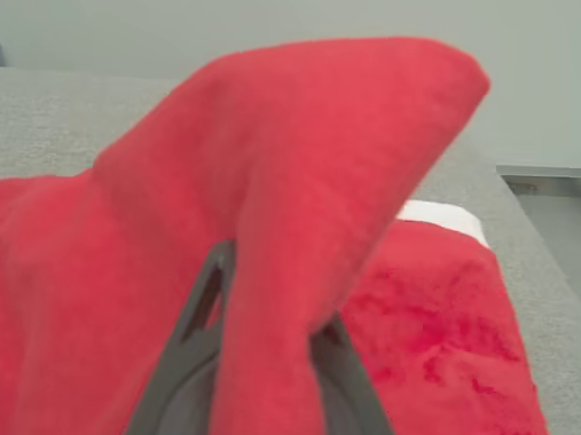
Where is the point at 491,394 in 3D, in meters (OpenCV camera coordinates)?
(0.073, 0.065, 0.215)

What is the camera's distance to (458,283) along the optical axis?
245 mm

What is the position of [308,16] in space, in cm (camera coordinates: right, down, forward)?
(2.2, -23.7, 67.4)

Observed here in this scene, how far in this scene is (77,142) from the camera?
0.308m

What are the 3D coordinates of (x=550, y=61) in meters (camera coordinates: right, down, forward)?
(0.349, -0.210, 0.792)

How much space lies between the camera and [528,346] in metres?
0.277

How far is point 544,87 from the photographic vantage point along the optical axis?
82.3cm

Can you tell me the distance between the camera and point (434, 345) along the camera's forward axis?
22.6 cm

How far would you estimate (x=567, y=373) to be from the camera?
273mm

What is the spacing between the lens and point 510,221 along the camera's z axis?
347 mm

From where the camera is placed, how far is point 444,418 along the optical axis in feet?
0.645

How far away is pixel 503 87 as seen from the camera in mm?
806
